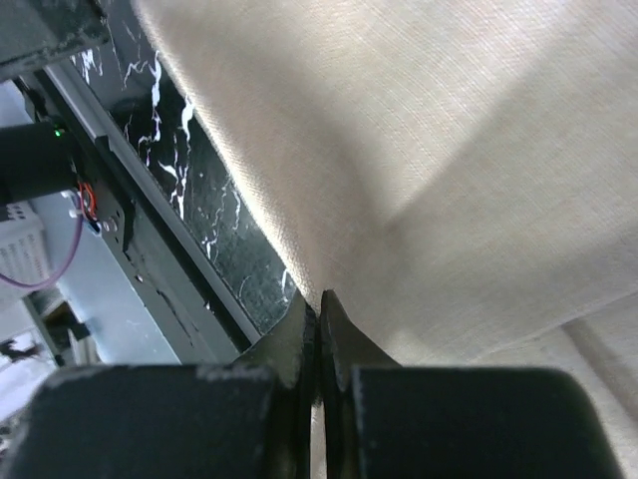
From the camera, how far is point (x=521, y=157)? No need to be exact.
10 cm.

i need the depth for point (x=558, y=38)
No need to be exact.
9 cm.

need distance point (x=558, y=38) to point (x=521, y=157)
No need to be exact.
3 cm.

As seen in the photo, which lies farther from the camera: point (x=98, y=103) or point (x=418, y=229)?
Point (x=98, y=103).

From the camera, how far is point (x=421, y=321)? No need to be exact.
15 cm.

